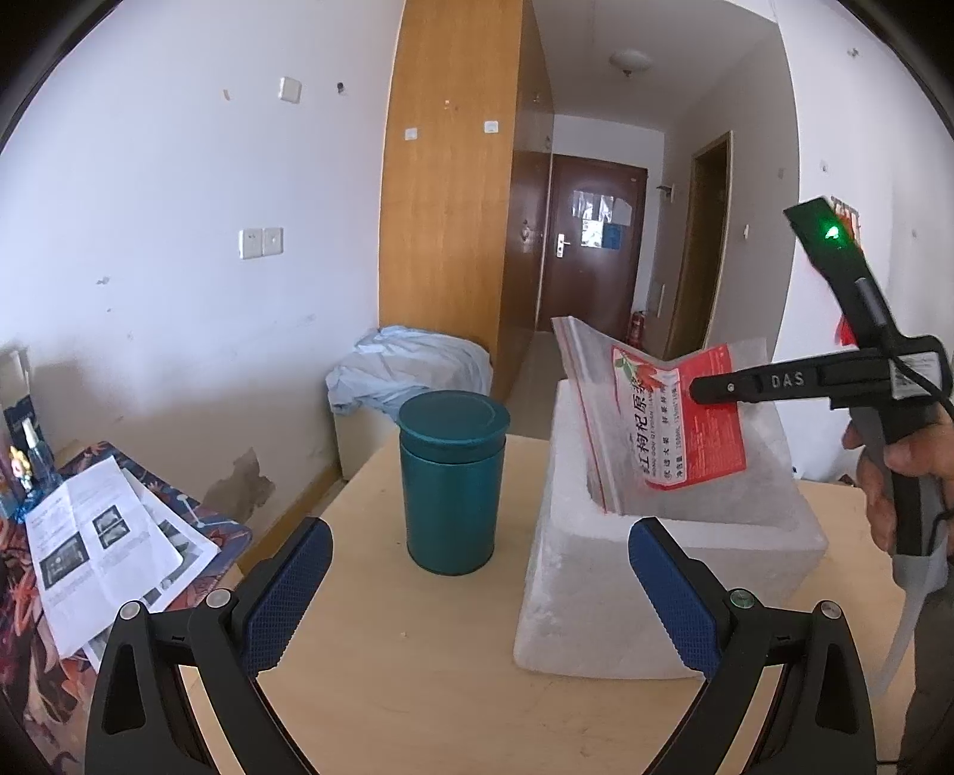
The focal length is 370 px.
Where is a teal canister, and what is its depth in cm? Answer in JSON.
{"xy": [451, 481], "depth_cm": 26.0}
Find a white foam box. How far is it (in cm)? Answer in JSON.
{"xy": [603, 596], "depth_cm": 16.6}
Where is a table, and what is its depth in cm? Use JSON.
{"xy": [388, 703], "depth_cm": 19.2}
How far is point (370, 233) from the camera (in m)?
1.421
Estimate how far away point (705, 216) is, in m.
2.108
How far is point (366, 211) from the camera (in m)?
1.343
